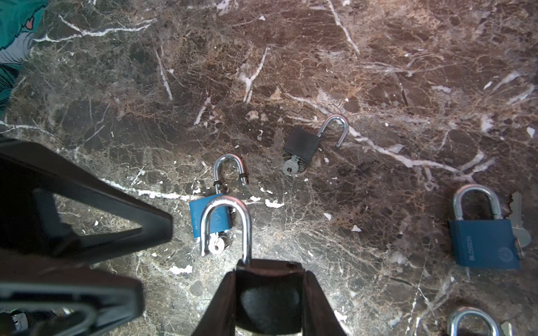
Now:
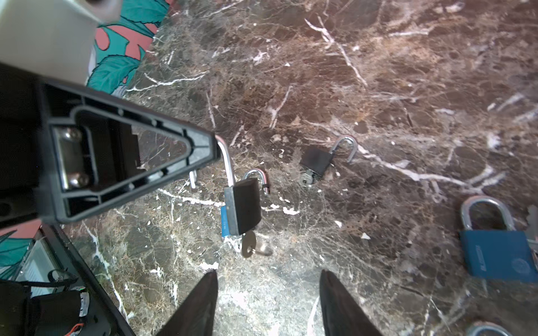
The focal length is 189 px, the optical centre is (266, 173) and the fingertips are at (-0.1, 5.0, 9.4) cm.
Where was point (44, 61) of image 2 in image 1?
out of view
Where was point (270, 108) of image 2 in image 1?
[243, 76]
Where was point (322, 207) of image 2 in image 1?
[309, 198]
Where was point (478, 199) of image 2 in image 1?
[470, 188]
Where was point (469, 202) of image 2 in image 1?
[461, 191]
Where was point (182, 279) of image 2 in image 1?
[149, 286]
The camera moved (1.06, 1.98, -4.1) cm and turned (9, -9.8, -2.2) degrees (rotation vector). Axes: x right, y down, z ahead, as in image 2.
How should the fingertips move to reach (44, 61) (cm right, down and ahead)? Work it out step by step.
Match in image 1: out of view, so can't triangulate
Depth by eye ≈ 10.0 cm
Right of the camera ≈ -11.8 cm
Down from the camera ≈ -5.6 cm
From the fingertips = (right, down, depth) - fingertips = (-11.8, -5.6, 10.0) - (-0.1, 5.0, 9.4) = (-11.7, -10.6, 0.6) cm
Between the fingers? no
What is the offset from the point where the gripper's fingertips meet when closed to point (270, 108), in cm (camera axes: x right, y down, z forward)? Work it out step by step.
Match in image 1: (243, 76)
Lens distortion: small
With the camera's turn undone = (243, 76) rotated by (-9, 9.8, 2.2) degrees = (279, 111)
Parallax in x = 279 - 270 = 9 px, too small to triangulate
Depth by eye ≈ 29.6 cm
Right of the camera ≈ 0.5 cm
Down from the camera ≈ -9.6 cm
From the fingertips = (right, down, depth) - fingertips = (0.5, -9.6, 29.6) - (-0.1, 5.0, 9.4) = (0.6, -14.6, 20.2) cm
Between the fingers? no
